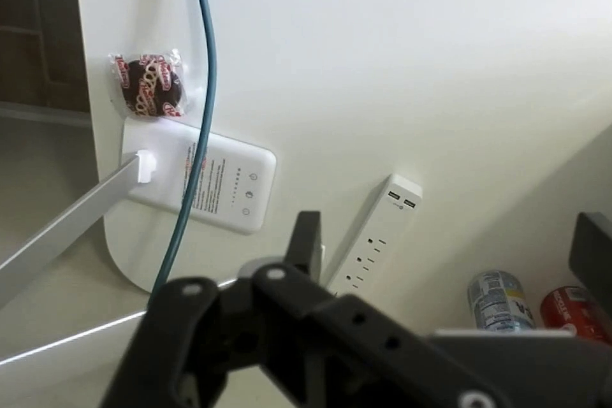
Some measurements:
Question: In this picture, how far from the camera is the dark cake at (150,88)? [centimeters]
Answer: Approximately 50.5 centimeters.

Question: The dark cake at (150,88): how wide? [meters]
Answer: Approximately 0.070 meters.

